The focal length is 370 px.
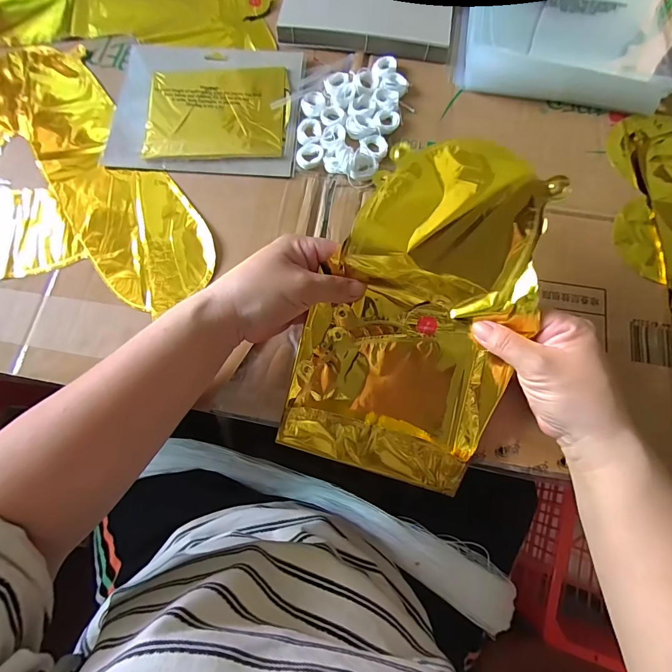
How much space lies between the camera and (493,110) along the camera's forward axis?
40.7 cm

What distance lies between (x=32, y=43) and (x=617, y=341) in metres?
0.73

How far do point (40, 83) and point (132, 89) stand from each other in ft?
0.39

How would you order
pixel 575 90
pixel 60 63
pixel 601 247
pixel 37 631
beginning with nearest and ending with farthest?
pixel 37 631 < pixel 601 247 < pixel 575 90 < pixel 60 63

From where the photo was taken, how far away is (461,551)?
46.2cm

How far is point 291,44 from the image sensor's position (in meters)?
0.44

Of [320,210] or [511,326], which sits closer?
[511,326]

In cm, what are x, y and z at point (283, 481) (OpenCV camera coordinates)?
(-7.2, 20.1, 51.2)

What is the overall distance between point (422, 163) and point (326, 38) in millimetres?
282

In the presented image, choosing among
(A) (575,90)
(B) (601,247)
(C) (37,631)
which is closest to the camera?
(C) (37,631)

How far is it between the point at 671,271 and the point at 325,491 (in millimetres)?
456

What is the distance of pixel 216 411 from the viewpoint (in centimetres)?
32.3

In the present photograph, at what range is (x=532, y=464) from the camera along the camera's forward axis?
311 millimetres

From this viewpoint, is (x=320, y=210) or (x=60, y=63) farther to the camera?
(x=60, y=63)

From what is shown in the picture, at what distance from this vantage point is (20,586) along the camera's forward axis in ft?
0.67

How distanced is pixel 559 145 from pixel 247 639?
1.657ft

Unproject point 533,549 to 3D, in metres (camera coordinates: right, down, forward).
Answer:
(0.309, 0.334, 0.583)

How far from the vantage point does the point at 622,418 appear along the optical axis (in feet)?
0.79

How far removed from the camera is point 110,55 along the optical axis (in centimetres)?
44.3

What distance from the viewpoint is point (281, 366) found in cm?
33.6

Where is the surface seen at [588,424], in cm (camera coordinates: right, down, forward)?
(16.7, 5.9, 24.5)

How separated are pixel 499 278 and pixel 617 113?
0.994 ft

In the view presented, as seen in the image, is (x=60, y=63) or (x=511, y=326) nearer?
(x=511, y=326)
